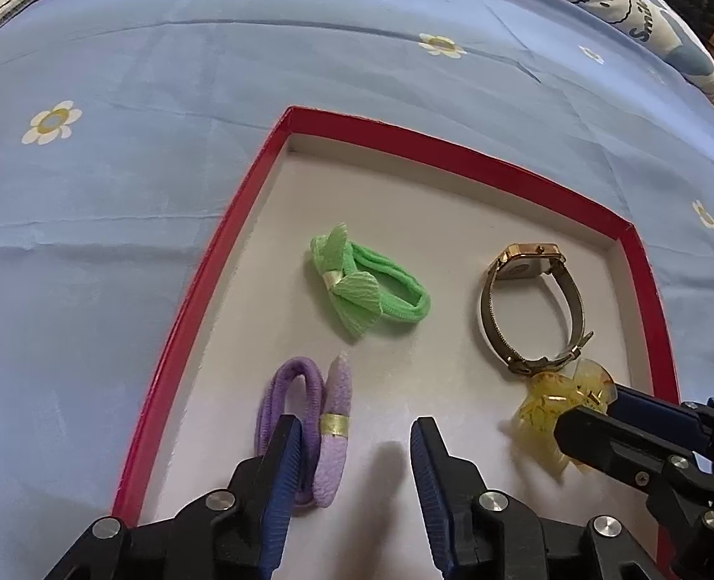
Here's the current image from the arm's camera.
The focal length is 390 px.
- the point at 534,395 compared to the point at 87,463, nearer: point at 87,463
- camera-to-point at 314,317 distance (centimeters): 15.1
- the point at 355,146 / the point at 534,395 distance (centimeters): 14.6
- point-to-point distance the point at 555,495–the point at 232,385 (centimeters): 13.5
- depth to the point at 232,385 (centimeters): 13.1
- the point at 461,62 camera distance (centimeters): 28.8
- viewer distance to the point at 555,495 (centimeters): 12.8
